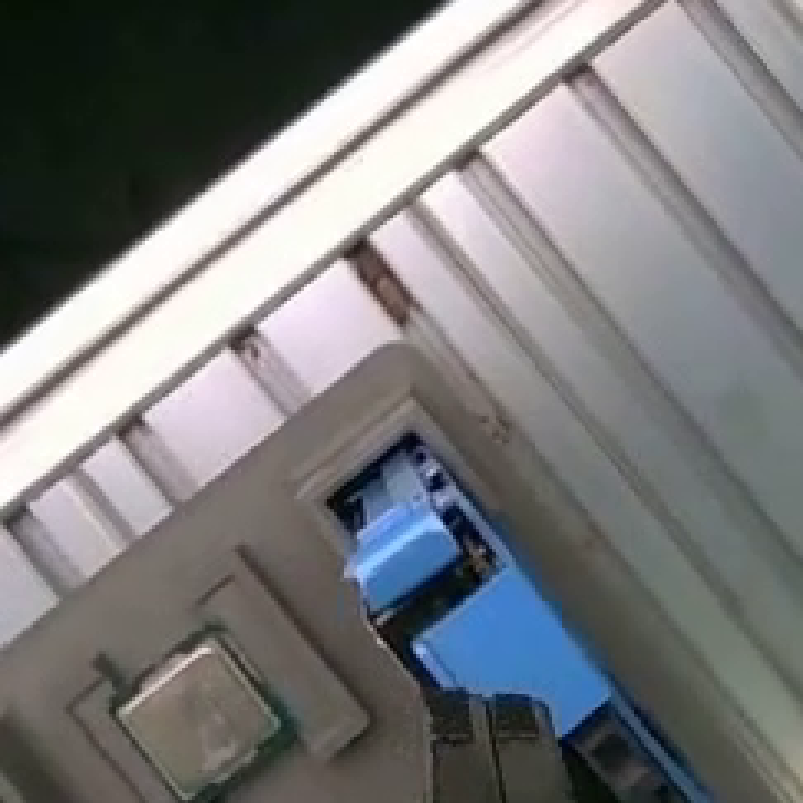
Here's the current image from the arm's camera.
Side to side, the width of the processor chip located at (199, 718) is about 35 mm.
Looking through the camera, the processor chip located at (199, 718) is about 339 mm away.
